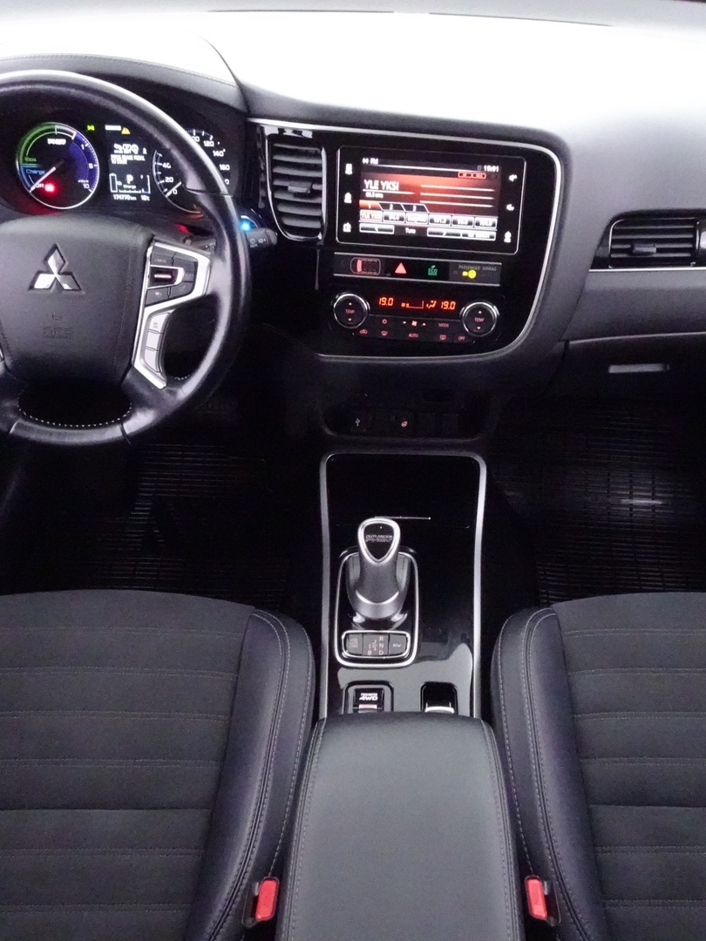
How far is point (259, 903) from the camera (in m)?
0.76
